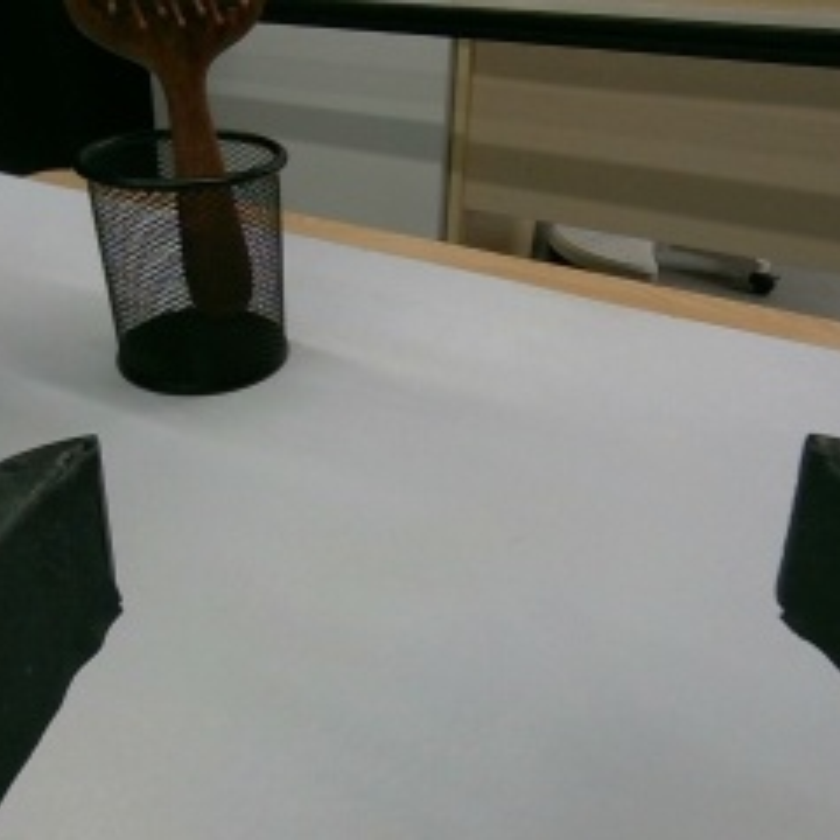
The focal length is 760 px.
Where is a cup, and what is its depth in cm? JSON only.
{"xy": [180, 264], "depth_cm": 31.1}
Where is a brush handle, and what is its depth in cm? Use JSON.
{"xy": [204, 194], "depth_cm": 29.8}
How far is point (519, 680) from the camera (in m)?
0.21
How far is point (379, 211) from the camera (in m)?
1.65
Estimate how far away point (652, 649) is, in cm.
22.5
